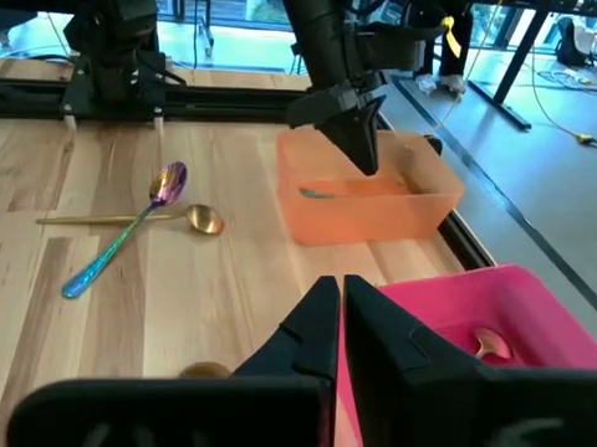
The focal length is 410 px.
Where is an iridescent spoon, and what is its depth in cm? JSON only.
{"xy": [172, 179], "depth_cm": 42.3}
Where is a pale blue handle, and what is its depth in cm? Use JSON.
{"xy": [77, 284], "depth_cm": 34.0}
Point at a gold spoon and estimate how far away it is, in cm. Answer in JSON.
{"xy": [204, 219], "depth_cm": 41.4}
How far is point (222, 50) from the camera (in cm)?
297.6
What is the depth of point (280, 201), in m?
0.462
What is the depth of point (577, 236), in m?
1.981
